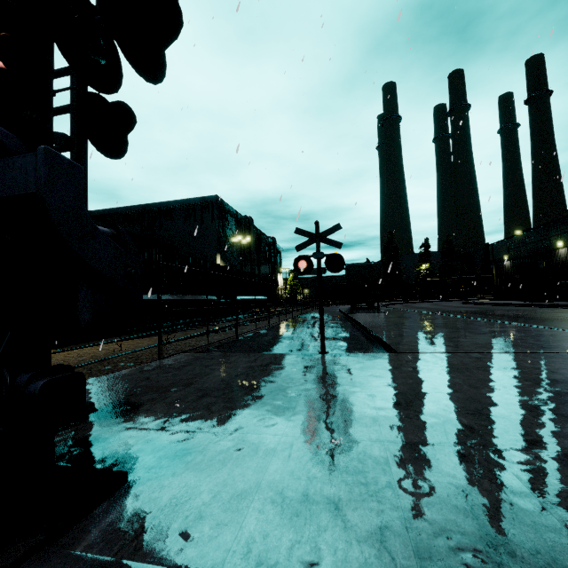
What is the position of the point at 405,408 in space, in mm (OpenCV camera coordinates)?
(1233, 1269, 2891)

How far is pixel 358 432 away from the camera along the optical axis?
2.42 metres

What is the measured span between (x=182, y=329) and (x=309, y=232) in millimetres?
8314

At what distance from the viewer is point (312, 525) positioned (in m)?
1.44

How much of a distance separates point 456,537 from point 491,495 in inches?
17.5

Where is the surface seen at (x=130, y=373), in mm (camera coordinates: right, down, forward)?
(-2675, 1549, 4934)

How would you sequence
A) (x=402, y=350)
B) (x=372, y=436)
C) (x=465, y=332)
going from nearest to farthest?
1. (x=372, y=436)
2. (x=402, y=350)
3. (x=465, y=332)

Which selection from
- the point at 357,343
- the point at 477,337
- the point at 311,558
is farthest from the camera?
the point at 357,343

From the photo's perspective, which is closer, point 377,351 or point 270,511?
point 270,511

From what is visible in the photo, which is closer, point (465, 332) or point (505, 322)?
point (465, 332)

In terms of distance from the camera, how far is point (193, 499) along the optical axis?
65.8 inches

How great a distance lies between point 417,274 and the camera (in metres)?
76.6

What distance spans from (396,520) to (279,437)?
1.12m

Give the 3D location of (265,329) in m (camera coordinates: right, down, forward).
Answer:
(-0.84, 2.12, 13.15)

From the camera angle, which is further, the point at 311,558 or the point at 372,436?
the point at 372,436

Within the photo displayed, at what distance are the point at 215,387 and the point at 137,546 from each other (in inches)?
100

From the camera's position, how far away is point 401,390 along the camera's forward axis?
344cm

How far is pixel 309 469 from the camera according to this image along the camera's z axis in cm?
192

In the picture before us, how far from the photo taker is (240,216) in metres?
46.2

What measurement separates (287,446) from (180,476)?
2.61 feet

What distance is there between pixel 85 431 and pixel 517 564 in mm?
3192

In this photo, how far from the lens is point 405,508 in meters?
1.53

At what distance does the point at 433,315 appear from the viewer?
51.9 ft
